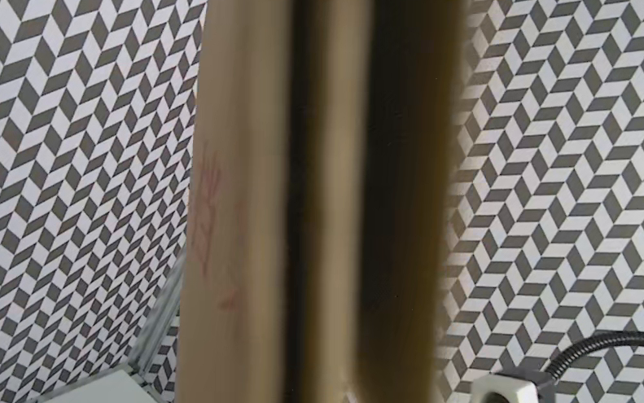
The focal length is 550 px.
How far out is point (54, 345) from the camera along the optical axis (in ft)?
2.376

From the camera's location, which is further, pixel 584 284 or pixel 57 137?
pixel 584 284

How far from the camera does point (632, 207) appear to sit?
2.343 ft

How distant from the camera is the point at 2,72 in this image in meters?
0.457

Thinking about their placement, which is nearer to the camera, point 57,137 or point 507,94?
point 57,137

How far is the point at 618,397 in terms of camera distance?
71.8 centimetres

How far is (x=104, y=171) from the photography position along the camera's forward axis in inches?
25.27

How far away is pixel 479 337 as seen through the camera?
769 millimetres

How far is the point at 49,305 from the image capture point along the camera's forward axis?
0.675 metres

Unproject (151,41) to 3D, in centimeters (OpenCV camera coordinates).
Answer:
(-19.4, -16.9, 59.7)

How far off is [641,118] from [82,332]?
784 mm

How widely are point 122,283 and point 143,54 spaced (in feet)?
1.131

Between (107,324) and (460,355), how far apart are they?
515mm

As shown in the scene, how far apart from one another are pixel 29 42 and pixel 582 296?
687mm

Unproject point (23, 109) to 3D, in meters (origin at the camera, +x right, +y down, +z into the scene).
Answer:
(-0.289, -0.082, 0.496)

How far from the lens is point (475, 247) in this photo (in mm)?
771

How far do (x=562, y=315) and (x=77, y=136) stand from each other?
0.624 meters

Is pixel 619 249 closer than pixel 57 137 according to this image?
No

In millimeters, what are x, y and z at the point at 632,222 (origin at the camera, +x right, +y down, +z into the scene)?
(370, 22, 714)

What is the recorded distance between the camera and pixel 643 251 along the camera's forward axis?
2.332 ft

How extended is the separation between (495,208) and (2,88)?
606mm
